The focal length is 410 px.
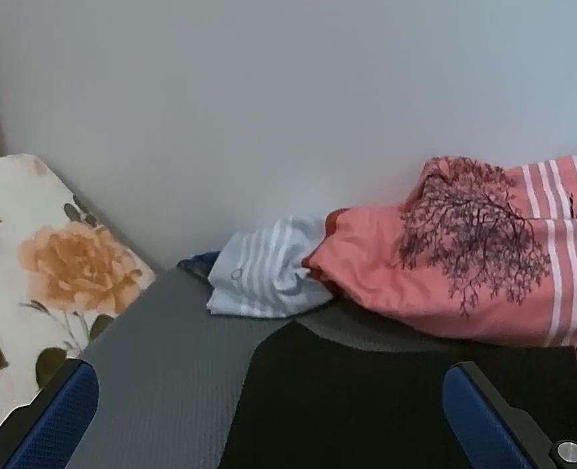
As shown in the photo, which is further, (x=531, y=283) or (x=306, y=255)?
(x=306, y=255)

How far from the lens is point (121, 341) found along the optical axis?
16.96 inches

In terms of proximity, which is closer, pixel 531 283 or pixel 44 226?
pixel 531 283

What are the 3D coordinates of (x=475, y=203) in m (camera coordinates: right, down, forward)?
(0.219, -0.036, 0.441)

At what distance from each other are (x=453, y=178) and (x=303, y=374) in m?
0.305

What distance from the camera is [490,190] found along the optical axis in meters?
0.470

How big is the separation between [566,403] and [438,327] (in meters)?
0.168

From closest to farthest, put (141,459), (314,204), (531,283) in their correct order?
(141,459), (531,283), (314,204)

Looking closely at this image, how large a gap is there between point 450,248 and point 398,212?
0.102m

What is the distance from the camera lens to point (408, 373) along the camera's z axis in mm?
336

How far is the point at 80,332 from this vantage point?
0.433 m

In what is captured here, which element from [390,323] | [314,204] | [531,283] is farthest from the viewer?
[314,204]

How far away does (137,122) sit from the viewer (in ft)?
1.957

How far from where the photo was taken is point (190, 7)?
0.510 meters

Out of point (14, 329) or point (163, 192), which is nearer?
point (14, 329)

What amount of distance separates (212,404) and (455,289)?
0.267m

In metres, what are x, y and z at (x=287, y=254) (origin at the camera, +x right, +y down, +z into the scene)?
(-0.002, 0.024, 0.491)

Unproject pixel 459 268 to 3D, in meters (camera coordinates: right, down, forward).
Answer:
(0.186, 0.036, 0.415)

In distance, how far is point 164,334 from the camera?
44.8 cm

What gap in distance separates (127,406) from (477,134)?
52.4 cm

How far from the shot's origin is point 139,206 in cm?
65.3

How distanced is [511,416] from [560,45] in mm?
566

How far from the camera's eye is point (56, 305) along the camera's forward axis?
1.425 feet
